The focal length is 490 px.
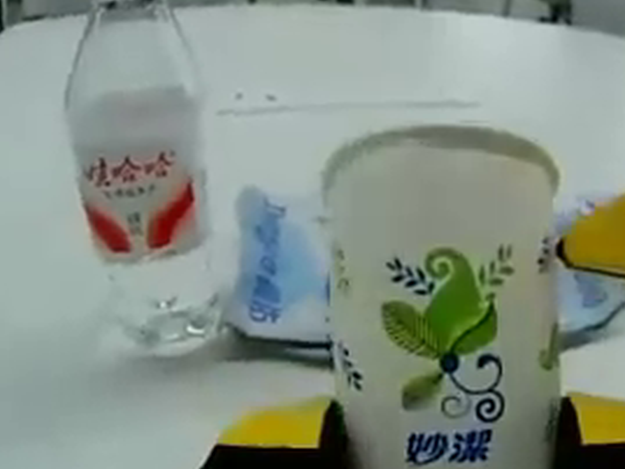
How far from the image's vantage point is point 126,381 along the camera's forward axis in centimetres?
21.5

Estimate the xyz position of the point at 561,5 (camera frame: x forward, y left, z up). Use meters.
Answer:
(2.428, -1.424, 1.370)

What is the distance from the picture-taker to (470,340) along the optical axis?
89mm

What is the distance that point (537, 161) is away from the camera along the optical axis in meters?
0.094

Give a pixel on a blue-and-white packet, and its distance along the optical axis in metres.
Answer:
(275, 268), 0.265 metres

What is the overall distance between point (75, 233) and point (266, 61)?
39.2 centimetres

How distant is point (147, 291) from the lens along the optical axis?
0.203m

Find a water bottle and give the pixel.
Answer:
[140, 179]

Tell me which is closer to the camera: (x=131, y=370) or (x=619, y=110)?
(x=131, y=370)

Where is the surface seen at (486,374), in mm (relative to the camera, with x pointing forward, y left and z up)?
(88, -32, -28)

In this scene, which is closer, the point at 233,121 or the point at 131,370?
the point at 131,370

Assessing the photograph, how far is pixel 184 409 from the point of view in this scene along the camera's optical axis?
20.5 cm

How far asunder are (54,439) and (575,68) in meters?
0.871

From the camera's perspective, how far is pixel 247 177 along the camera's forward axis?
370mm

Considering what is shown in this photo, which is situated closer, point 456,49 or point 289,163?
point 289,163

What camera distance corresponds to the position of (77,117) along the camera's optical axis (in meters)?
0.158

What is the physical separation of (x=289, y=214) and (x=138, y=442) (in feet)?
0.535

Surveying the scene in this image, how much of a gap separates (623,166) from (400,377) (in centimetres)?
44.6

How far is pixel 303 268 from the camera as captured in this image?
271 millimetres
